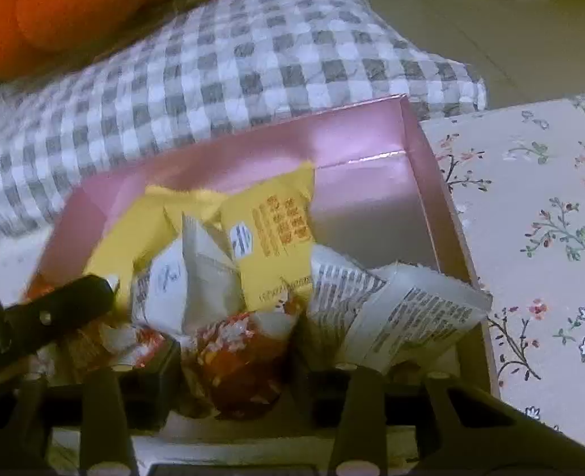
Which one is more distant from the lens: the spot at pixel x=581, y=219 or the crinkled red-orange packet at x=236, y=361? The spot at pixel x=581, y=219.
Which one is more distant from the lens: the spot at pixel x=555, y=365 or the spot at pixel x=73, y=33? The spot at pixel x=73, y=33.
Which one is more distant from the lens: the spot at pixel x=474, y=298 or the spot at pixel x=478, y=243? The spot at pixel x=478, y=243.
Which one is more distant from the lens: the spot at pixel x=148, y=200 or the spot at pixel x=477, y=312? The spot at pixel x=148, y=200.
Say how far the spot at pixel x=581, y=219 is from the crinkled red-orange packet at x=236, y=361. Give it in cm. 21.5cm.
